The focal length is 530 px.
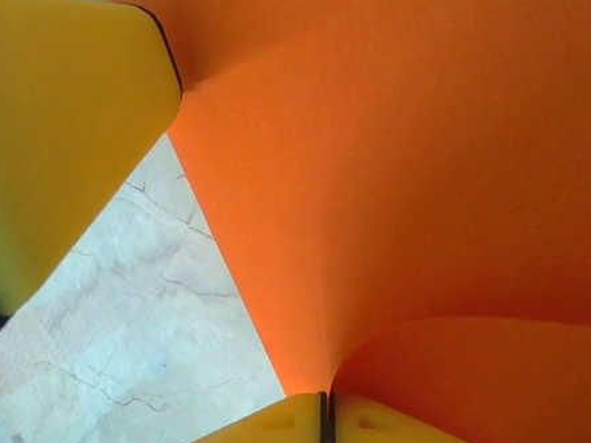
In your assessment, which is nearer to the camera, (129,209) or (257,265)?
(257,265)

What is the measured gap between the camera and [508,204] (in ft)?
0.206

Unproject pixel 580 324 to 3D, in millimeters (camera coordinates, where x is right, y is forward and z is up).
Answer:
(35, 62, -13)

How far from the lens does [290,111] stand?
7.8cm

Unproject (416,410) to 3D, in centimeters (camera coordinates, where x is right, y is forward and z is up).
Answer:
(1.9, 8.2, -3.0)

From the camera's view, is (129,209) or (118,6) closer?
(118,6)

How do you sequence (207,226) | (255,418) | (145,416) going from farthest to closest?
(145,416) > (207,226) > (255,418)

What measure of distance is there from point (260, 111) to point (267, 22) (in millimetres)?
14

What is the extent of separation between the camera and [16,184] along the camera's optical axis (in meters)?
0.054

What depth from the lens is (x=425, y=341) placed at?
0.255 feet

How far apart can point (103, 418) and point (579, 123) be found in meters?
0.189

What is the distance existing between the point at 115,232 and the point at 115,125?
7.2cm

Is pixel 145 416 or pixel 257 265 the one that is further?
pixel 145 416

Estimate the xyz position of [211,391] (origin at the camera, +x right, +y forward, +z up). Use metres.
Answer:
(-0.021, 0.134, -0.043)

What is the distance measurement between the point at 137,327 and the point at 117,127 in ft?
0.301

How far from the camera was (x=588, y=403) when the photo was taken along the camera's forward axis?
0.064 m

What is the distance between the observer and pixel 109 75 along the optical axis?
0.066 m

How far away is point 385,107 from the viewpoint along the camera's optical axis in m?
0.068

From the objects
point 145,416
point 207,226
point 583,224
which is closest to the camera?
point 583,224

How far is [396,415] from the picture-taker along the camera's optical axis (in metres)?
0.079

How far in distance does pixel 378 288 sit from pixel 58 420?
0.202 m

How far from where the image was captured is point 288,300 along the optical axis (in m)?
0.097

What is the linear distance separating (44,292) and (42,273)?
0.138 meters
